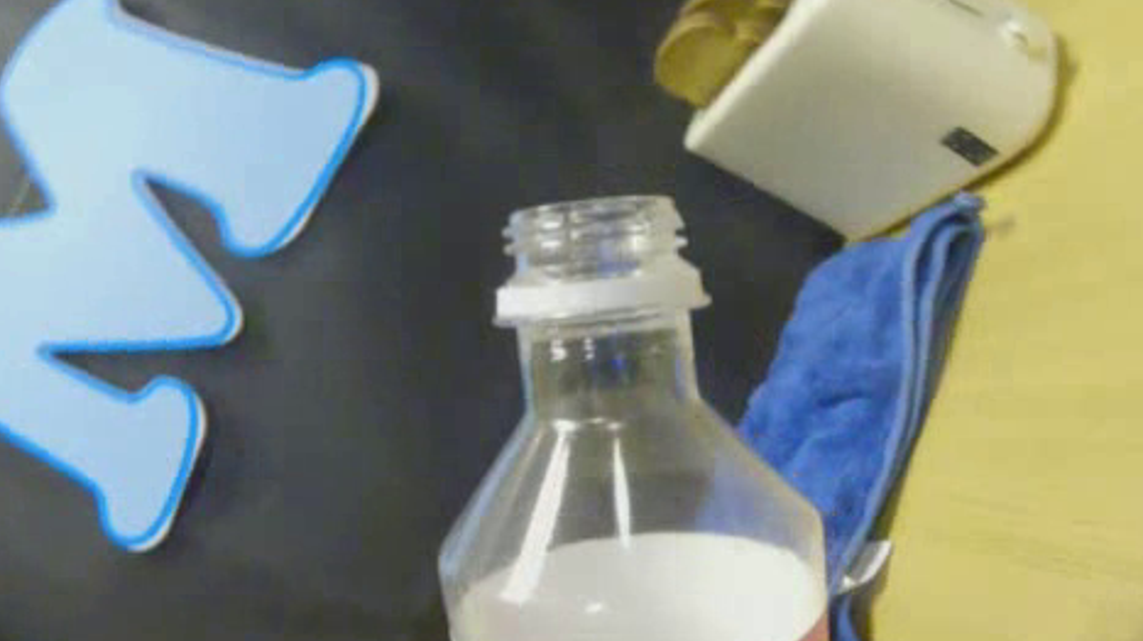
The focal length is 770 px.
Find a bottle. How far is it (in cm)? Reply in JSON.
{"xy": [630, 554], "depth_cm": 9.5}
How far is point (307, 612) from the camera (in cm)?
43.3
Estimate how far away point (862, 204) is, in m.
0.514
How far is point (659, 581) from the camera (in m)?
0.093
